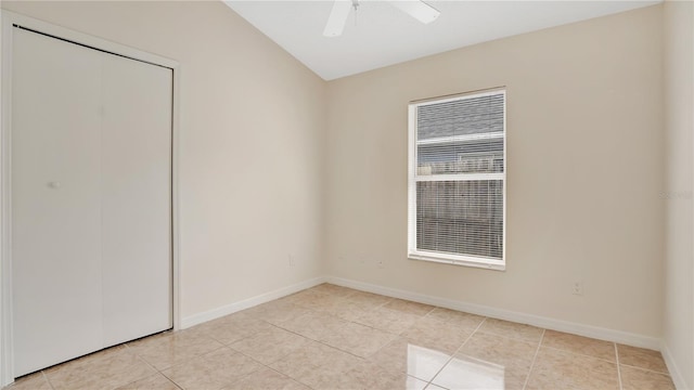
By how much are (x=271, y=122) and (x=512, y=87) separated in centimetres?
241

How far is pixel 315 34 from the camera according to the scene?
11.6 ft

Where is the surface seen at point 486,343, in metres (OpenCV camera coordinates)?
(1.08, 1.16, 2.70)

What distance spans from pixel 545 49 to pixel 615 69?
544 millimetres

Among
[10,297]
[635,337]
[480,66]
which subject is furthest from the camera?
[480,66]

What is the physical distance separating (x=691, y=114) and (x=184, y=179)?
3.50 m

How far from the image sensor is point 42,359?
229cm

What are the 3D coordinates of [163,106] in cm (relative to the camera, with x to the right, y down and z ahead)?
(-153, -74, 290)

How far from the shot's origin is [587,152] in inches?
111

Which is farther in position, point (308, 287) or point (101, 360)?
point (308, 287)

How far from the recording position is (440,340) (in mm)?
2770

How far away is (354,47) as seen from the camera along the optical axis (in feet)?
11.9

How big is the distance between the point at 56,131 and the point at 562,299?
4008 mm

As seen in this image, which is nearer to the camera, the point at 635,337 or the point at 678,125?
the point at 678,125

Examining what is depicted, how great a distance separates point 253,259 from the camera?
11.9ft

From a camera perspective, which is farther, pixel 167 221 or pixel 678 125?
pixel 167 221

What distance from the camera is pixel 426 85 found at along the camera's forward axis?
3.65 metres

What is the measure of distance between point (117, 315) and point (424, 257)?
2.79 m

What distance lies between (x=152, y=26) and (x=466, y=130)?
2934mm

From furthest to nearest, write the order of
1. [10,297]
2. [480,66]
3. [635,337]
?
[480,66]
[635,337]
[10,297]

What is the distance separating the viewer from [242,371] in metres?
2.30

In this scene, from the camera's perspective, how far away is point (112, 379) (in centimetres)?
220

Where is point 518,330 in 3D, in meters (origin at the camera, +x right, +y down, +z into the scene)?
(1.45, 1.15, 2.94)
